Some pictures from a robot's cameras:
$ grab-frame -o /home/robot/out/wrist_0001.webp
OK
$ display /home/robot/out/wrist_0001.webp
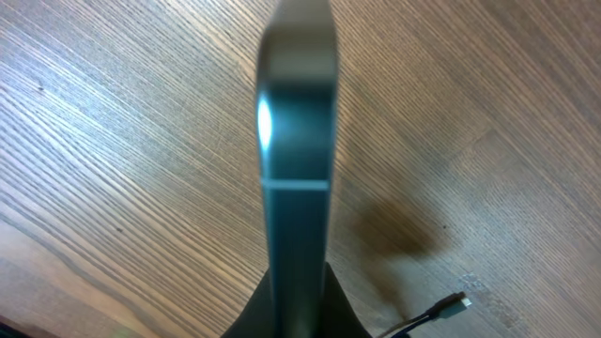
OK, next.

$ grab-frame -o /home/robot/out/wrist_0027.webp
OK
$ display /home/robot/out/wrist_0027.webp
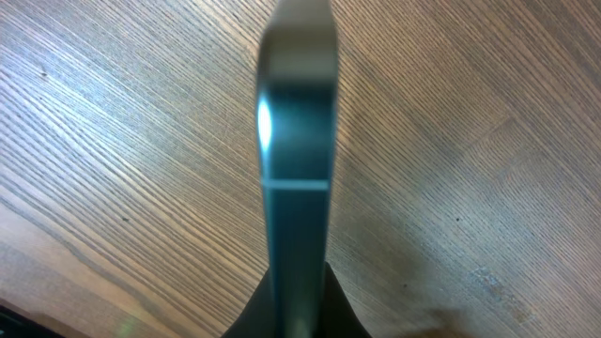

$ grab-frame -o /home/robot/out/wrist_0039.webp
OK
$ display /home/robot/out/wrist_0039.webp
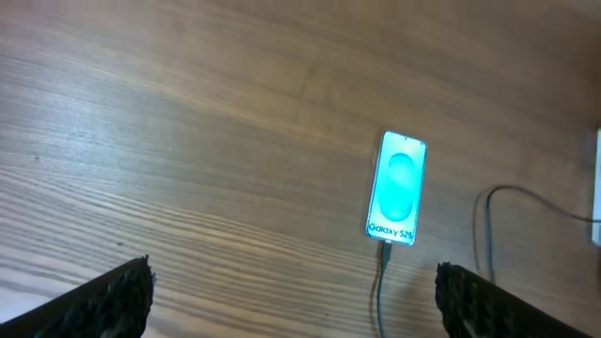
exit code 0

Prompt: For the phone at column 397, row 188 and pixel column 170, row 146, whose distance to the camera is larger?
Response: The phone at column 397, row 188.

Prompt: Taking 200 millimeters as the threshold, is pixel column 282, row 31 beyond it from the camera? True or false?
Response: True.

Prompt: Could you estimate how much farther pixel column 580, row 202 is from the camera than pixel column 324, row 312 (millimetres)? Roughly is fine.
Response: ~132 millimeters.

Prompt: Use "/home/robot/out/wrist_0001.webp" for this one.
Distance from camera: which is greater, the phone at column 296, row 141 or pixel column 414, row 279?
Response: Pixel column 414, row 279.

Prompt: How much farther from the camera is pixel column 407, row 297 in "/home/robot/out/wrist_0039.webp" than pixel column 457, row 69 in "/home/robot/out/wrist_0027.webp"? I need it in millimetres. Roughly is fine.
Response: 201 millimeters.

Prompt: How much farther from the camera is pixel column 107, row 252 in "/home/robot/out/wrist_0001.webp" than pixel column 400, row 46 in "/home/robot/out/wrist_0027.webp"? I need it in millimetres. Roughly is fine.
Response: 75 millimeters.

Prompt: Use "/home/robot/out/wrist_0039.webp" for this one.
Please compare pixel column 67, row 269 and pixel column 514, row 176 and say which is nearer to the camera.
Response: Pixel column 67, row 269.

